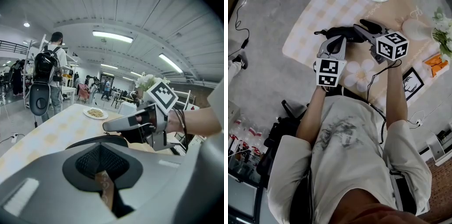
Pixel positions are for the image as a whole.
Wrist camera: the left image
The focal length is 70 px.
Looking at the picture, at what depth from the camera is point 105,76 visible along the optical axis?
178.24 inches

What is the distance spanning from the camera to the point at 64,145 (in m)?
0.140

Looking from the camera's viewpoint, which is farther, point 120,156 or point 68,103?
point 68,103

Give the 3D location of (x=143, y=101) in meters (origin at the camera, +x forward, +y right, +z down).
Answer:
(0.179, 0.089, -0.029)

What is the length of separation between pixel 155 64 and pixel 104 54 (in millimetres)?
2715

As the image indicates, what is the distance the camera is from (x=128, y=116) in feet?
0.471

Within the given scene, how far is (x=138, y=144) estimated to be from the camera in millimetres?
249

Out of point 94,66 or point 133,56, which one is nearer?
point 133,56

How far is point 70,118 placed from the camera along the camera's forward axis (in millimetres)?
260

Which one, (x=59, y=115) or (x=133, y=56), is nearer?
(x=59, y=115)

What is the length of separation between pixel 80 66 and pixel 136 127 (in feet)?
18.979

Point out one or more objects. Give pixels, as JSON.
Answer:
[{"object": "backpack", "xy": [51, 57]}]

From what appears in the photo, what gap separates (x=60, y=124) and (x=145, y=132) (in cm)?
28.0

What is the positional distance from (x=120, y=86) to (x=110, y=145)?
504.8cm

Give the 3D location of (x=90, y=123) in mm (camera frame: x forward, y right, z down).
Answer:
(280, -93, 52)

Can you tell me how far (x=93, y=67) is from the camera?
418.6 centimetres

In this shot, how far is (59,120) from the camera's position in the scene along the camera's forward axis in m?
0.217

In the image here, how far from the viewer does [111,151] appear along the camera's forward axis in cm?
7.8
